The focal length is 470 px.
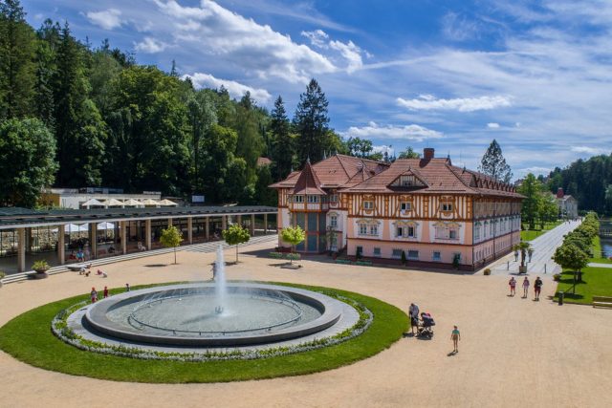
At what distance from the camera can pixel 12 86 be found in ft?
193

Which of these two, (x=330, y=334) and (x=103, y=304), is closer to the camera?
(x=330, y=334)

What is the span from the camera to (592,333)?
74.3 feet

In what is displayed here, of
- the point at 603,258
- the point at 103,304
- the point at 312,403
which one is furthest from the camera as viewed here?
the point at 603,258

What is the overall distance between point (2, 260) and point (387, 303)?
34.4m

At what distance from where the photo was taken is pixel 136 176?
79.2m

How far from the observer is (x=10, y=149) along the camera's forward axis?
50.2m

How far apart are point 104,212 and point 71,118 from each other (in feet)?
107

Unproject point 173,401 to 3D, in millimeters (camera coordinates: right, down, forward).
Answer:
(-4139, 6186, 14812)

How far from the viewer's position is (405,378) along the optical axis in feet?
55.5

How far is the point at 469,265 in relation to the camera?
42.2 metres

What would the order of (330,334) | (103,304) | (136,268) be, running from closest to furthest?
1. (330,334)
2. (103,304)
3. (136,268)

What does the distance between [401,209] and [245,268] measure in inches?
622

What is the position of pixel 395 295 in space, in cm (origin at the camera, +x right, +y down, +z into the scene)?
(587, 602, 3109)

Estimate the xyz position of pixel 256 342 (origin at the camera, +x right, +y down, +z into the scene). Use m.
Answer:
(-2.07, 5.82, 19.91)

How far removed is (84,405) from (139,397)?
157cm

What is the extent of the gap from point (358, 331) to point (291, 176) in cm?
3808

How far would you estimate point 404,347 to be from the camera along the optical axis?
809 inches

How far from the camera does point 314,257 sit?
164 feet

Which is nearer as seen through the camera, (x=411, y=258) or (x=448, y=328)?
(x=448, y=328)

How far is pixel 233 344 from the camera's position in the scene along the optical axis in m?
19.7

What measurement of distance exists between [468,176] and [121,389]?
37.9 metres

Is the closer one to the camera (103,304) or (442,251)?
(103,304)
